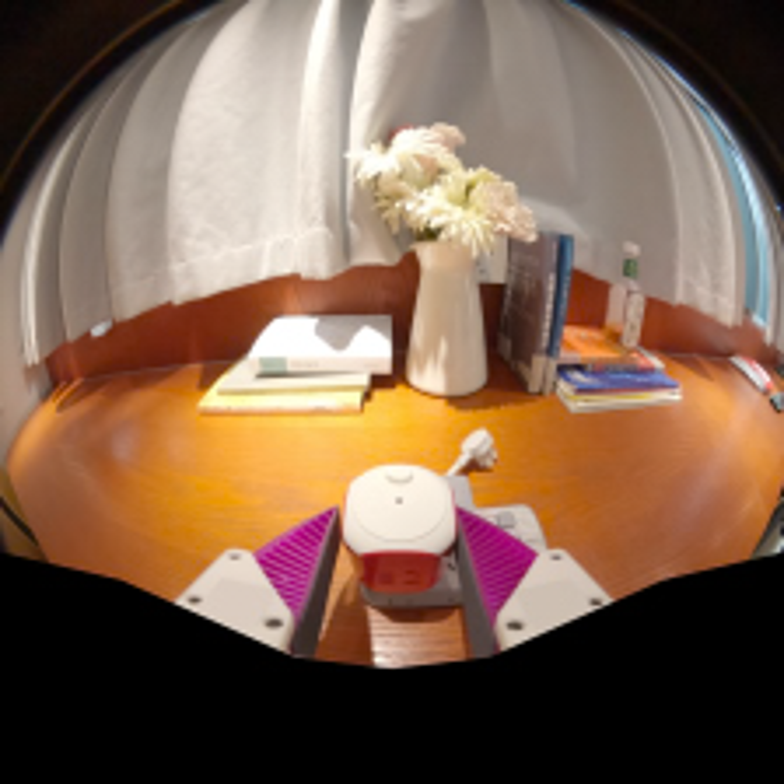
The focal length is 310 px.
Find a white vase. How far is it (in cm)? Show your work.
Pixel: (446, 323)
Edges: (414, 318), (481, 318)
Apparent size = 481 - 414 = 67 px
Physical size: about 9.3 cm
Depth = focal length * physical size / apparent size = 310 * 9.3 / 67 = 43.0 cm
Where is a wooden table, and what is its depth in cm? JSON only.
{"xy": [176, 474], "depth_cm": 31.0}
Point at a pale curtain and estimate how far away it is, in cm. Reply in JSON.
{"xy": [211, 176], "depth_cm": 31.9}
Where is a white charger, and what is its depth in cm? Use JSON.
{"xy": [400, 502], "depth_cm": 14.9}
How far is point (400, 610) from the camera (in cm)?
18.5
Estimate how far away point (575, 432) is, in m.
0.35
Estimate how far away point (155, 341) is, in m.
0.59
